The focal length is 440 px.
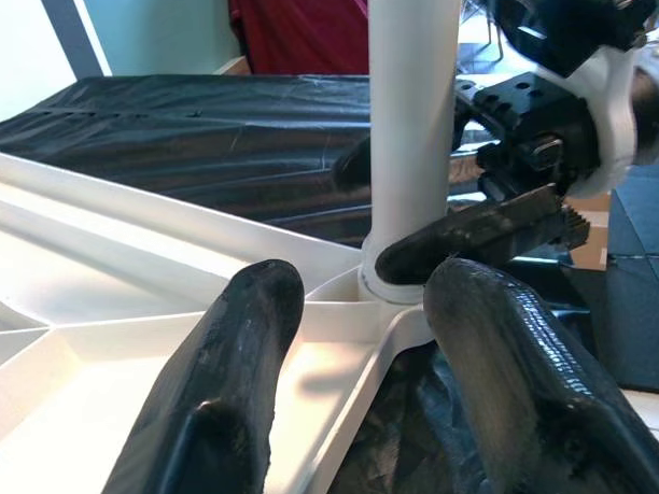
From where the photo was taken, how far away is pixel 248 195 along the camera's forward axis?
335 millimetres

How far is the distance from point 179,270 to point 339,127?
0.243m

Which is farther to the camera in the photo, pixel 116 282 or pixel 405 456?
pixel 116 282

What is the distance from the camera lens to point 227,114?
469 mm

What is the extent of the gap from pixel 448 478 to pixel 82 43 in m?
0.761

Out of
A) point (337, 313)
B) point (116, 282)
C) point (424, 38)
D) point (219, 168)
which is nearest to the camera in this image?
point (424, 38)

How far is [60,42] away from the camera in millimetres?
622

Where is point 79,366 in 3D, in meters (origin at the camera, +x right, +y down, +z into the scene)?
(-0.115, 0.055, 0.199)

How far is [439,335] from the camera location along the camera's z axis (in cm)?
9.5

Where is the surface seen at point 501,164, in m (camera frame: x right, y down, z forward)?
(0.074, -0.035, 0.187)

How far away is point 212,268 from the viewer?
0.785ft

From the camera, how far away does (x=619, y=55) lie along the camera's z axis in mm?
156

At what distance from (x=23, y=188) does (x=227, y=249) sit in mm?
193

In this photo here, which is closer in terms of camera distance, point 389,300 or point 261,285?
point 261,285

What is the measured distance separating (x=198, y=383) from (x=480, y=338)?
4.6 cm

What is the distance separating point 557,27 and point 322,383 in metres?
0.157

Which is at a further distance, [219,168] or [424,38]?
[219,168]

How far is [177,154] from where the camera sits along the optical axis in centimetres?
39.5

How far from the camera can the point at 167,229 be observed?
0.930 ft

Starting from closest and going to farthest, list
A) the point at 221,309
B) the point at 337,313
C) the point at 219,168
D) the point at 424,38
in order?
the point at 221,309, the point at 424,38, the point at 337,313, the point at 219,168

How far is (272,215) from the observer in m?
0.313

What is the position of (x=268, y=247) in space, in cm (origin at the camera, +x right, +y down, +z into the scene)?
(-3.4, 0.0, 24.9)

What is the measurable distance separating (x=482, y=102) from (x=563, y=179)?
46 millimetres
